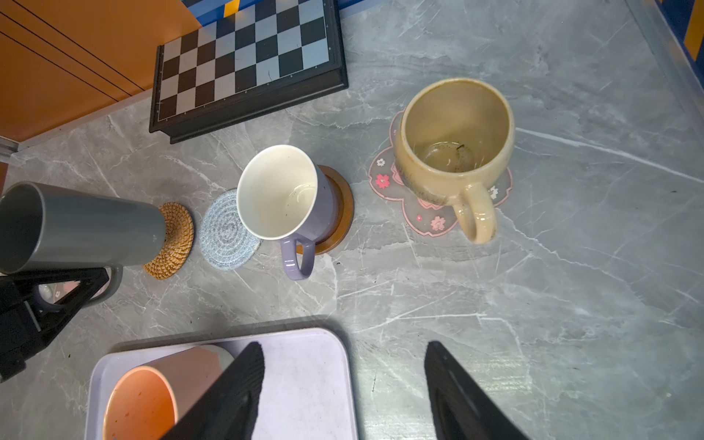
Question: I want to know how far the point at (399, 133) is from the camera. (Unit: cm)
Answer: approx. 21.7cm

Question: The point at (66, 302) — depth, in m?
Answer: approx. 0.249m

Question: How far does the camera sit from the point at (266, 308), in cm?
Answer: approx. 31.3cm

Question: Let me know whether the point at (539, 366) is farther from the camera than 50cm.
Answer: no

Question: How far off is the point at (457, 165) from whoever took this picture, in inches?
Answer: approx. 10.9in

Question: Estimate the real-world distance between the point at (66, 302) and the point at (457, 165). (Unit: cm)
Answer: approx. 42.9cm

